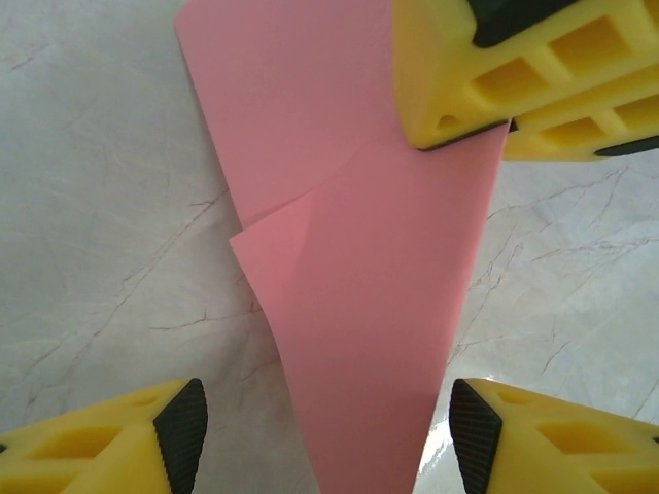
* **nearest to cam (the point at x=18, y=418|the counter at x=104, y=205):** The point at x=18, y=418.
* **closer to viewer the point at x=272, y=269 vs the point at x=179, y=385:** The point at x=179, y=385.
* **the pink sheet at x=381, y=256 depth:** 10 centimetres.
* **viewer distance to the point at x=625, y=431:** 7 centimetres.
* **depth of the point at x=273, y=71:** 14 centimetres.
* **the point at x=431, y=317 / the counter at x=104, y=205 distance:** 11 centimetres.
